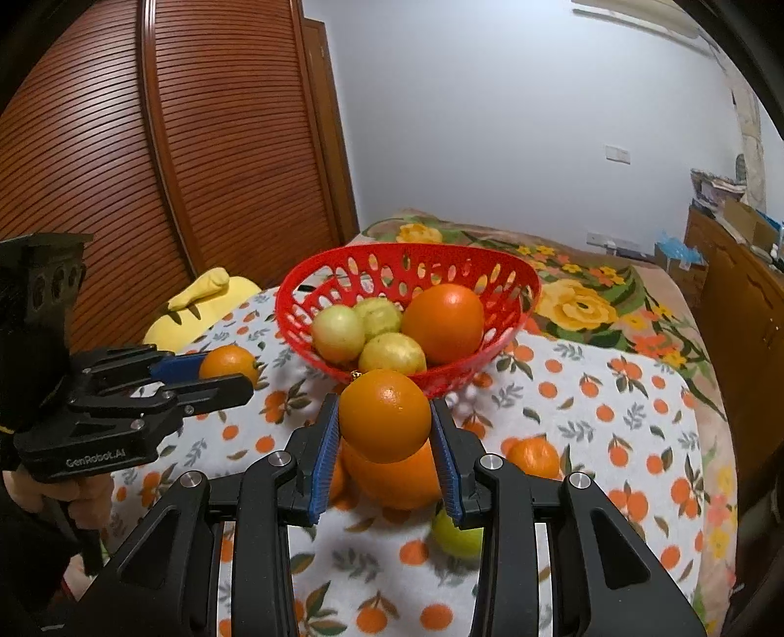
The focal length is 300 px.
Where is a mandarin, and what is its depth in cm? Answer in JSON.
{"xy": [382, 410], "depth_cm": 10.1}
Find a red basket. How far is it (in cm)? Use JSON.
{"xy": [393, 270], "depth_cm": 37.9}
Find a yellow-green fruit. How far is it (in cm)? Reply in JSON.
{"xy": [393, 350], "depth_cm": 25.6}
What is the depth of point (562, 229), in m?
1.73
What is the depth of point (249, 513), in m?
0.06
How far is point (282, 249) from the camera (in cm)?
111.5
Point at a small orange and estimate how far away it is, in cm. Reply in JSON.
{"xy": [445, 319], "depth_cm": 27.2}
